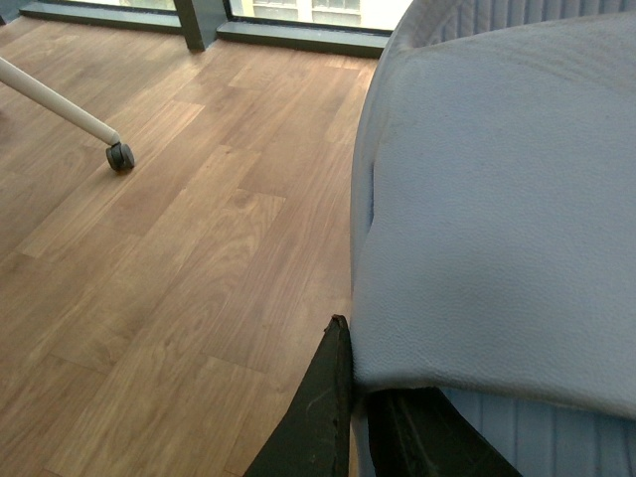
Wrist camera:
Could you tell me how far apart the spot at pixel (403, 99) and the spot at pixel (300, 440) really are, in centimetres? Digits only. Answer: 8.6
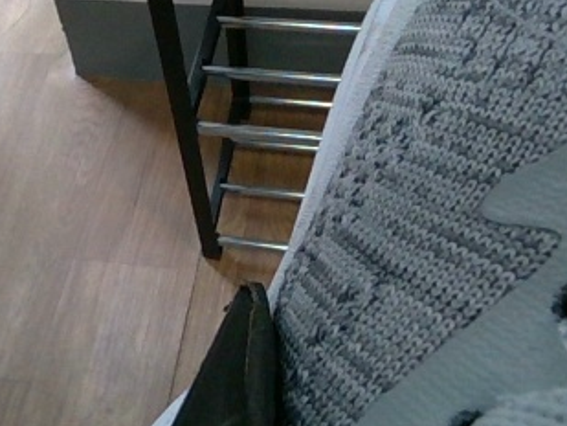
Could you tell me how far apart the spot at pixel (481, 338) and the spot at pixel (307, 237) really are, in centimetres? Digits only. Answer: 2.8
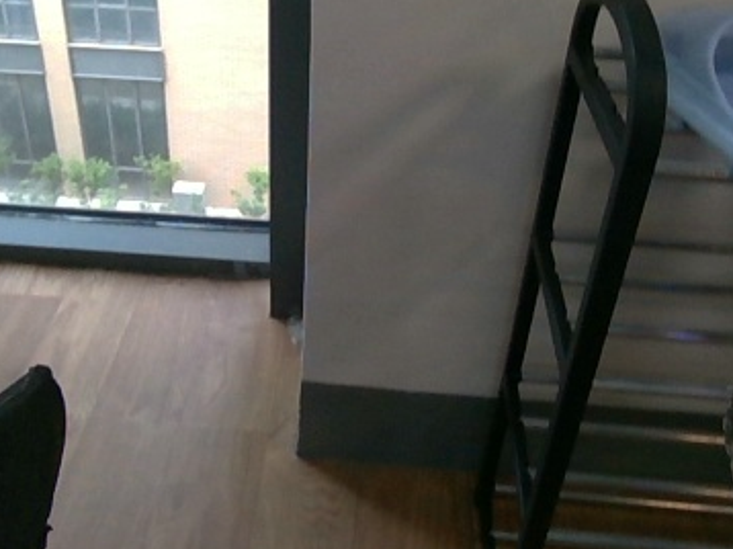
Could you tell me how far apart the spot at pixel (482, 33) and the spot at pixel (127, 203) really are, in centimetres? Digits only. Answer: 72.8
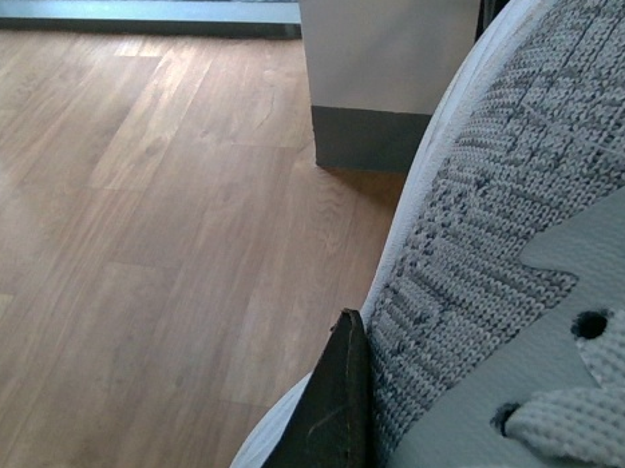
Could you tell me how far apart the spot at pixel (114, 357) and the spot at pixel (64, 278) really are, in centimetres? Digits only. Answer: 16.9
